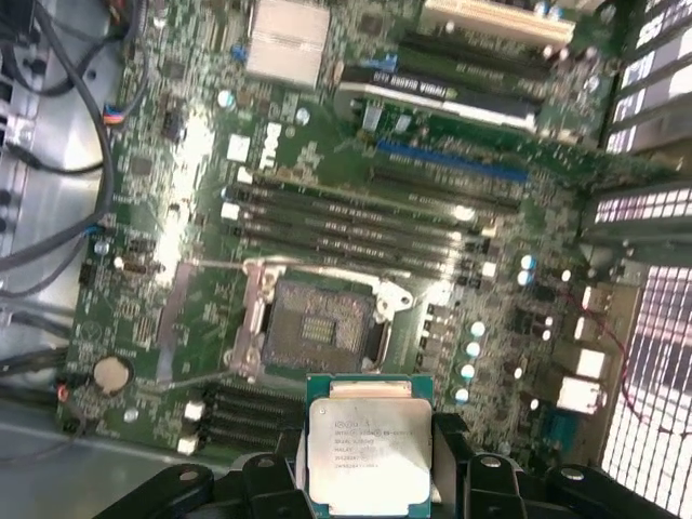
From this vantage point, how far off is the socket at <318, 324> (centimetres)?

25.6 centimetres

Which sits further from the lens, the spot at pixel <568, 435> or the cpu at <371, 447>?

the spot at pixel <568, 435>

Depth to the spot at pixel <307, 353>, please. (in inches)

10.1 inches

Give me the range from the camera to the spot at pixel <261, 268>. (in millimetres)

248 millimetres

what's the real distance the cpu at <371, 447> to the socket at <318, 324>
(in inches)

4.6 inches

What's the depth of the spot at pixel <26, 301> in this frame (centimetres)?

26.6 centimetres

